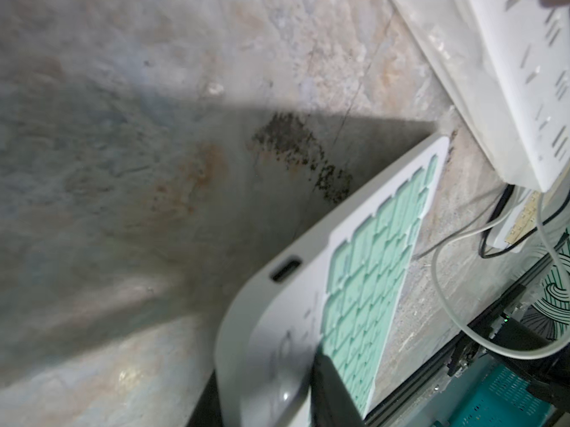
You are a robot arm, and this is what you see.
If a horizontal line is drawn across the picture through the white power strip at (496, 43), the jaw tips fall below it.
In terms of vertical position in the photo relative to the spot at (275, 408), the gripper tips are further up.
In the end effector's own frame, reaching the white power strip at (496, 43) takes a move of 0.077 m to the right, 0.091 m up and 0.049 m forward.
